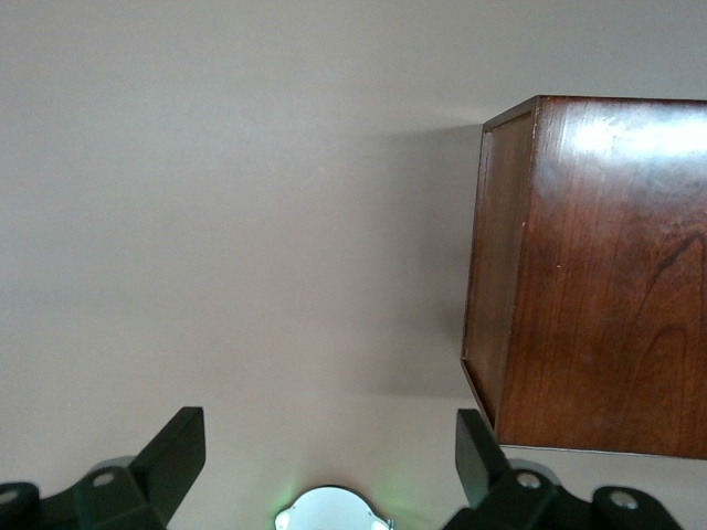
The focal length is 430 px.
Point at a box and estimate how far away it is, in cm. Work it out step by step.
Pixel: (597, 276)
Edge pixels: (583, 97), (583, 448)
Size in pixels = 448 - 97 = 351 px
True size ~ 34.1 cm
Depth = focal length * true size / size in pixels = 430 * 34.1 / 351 = 41.8 cm
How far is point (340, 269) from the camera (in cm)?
62.6
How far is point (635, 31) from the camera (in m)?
0.541
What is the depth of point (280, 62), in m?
0.572
